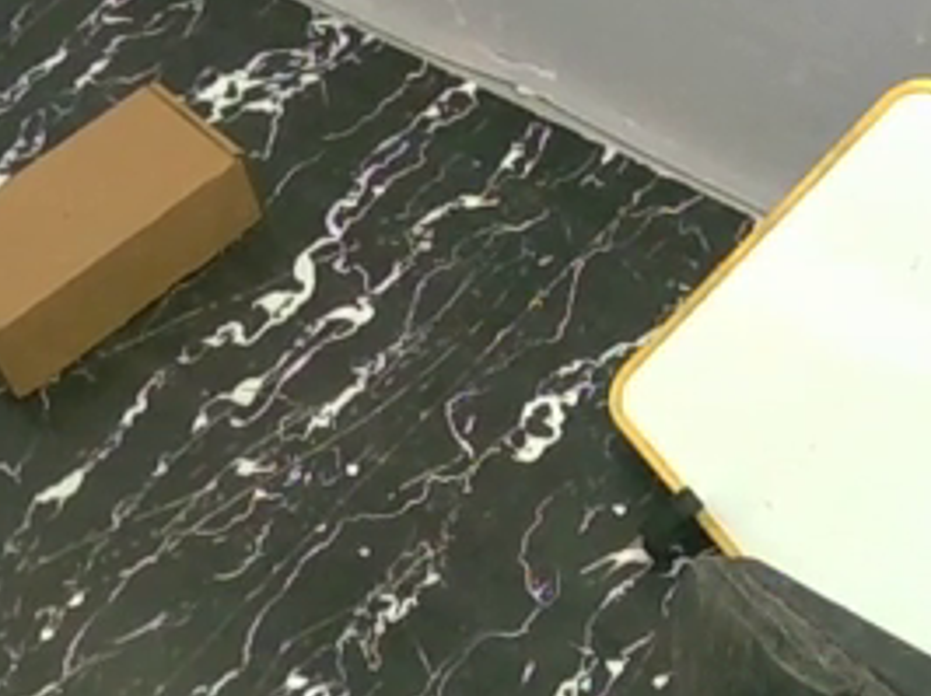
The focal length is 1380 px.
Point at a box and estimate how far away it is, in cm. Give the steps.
Pixel: (141, 194)
Endpoints: (36, 162), (143, 305)
Size in the image = sqrt((143 - 36)^2 + (305 - 162)^2) = 179 px
Actual size: about 10.6 cm
Depth = focal length * actual size / size in the image = 1380 * 10.6 / 179 = 81.7 cm
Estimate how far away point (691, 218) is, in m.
0.766
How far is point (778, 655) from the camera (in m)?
0.114
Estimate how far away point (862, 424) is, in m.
0.593
